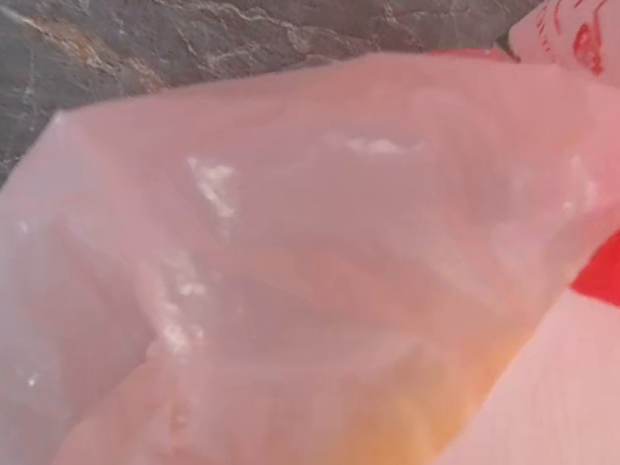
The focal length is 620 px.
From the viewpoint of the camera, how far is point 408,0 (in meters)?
0.297

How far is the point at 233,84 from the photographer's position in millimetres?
249

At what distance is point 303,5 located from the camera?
0.277 m

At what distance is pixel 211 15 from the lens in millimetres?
262

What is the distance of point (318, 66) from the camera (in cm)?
26.8

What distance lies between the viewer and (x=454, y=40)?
0.300m

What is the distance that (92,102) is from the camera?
0.236 m

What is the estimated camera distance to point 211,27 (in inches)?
10.25
